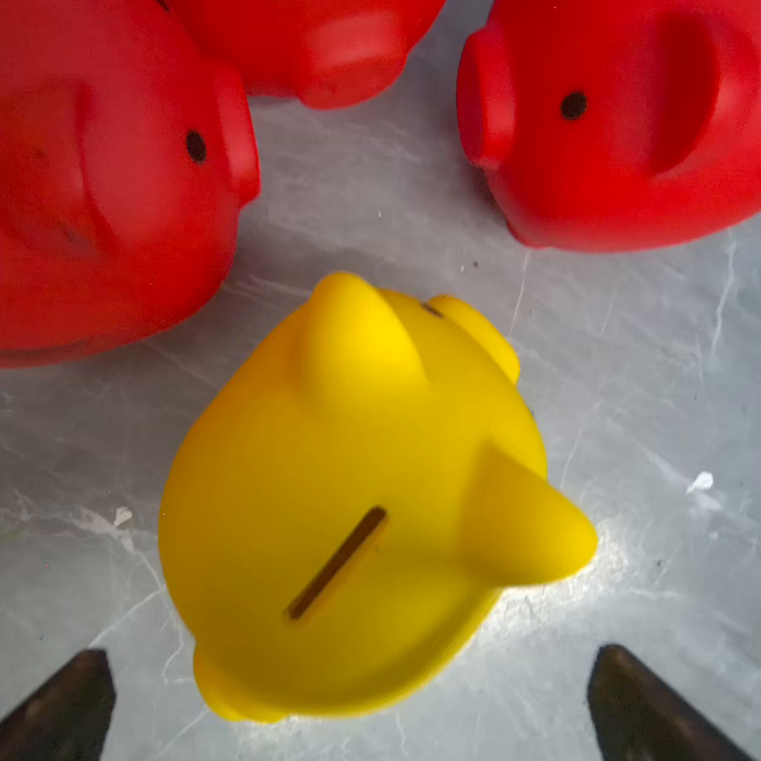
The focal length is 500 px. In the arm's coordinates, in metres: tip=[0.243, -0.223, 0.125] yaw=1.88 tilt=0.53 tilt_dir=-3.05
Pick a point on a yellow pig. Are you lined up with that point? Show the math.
Yellow pig: at (336, 511)
Going straight down, the gripper lands at: (346, 633)
Offset right in the picture ~ -0.002 m
Offset up in the picture ~ 0.027 m
Picture right, in the arm's axes = (cos(yaw), sin(yaw)) = (cos(1.88), sin(1.88)) = (-0.304, 0.953)
Picture up, in the arm's axes = (-sin(yaw), cos(yaw)) = (-0.953, -0.304)
Move = offset right * picture right + offset up * picture up = -0.002 * (-0.304, 0.953) + 0.027 * (-0.953, -0.304) = (-0.025, -0.010) m
Goal = tip + move = (0.243, -0.223) + (-0.025, -0.010) = (0.218, -0.233) m
Distance to move = sqrt((-0.025)**2 + (-0.010)**2) = 0.027 m
Lined up (within 0.02 m)? 0.027 >= 0.02, so no
